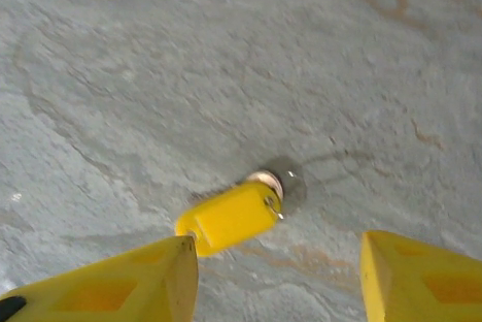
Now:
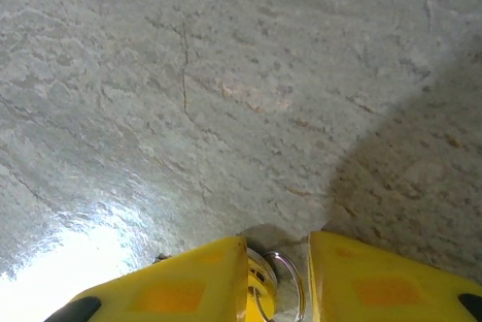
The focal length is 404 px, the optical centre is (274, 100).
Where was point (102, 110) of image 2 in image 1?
[177, 88]
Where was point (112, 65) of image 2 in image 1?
[195, 59]
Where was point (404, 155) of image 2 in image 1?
[362, 105]
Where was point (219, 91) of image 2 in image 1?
[266, 74]
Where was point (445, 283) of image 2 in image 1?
on the gripper
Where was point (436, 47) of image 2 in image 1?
[378, 53]
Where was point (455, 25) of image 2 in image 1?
[386, 44]
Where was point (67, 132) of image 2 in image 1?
[140, 104]
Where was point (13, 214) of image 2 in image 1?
[52, 179]
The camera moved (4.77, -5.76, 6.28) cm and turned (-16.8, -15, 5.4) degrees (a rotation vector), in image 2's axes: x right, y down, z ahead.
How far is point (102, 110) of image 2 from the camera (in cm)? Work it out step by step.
In image 1: (177, 88)
Lens distortion: small
Without the rotation = (177, 88) rotated by (16.8, 15, -5.4) degrees = (277, -29)
Shift in x = 277 - 102 = 175 px
Pixels from centre = 277 - 274 = 3 px
Depth = (focal length * move right - pixels from centre * move ahead) / shift = (404 * 4.77 - 3 * 6.28) / 175 = (1927.08 - 18.84) / 175 = 1908.24 / 175 = 10.9 cm
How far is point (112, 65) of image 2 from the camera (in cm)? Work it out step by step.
In image 1: (195, 59)
Lens distortion: small
Without the rotation = (195, 59) rotated by (16.8, 15, -5.4) degrees = (291, -63)
Shift in x = 291 - 112 = 179 px
Pixels from centre = 291 - 274 = 17 px
Depth = (focal length * move right - pixels from centre * move ahead) / shift = (404 * 4.77 - 17 * 6.28) / 179 = (1927.08 - 106.76) / 179 = 1820.32 / 179 = 10.2 cm
